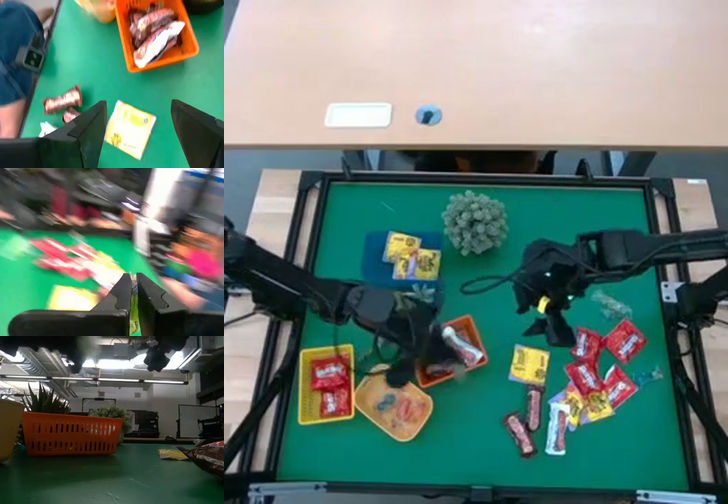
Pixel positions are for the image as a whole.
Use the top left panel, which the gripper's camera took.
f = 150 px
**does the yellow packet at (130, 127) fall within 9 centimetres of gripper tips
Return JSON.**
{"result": false}

